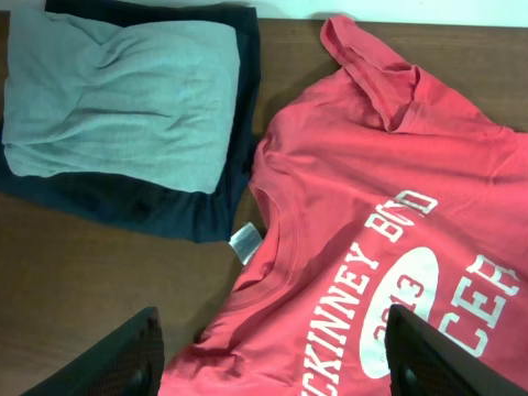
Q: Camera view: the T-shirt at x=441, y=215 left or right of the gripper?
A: right
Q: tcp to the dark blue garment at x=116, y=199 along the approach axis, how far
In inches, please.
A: 9.9 inches
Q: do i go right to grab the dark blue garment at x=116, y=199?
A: nope
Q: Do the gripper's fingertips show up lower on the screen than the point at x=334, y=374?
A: nope
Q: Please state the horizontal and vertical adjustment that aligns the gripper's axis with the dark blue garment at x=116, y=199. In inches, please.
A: left by 6.4 inches / down by 3.4 inches
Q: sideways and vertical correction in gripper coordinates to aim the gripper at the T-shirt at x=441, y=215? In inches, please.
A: right by 7.2 inches / down by 4.6 inches
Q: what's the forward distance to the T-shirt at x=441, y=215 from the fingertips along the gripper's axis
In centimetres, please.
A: 27.4 centimetres
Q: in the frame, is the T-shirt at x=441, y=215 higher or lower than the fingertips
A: higher
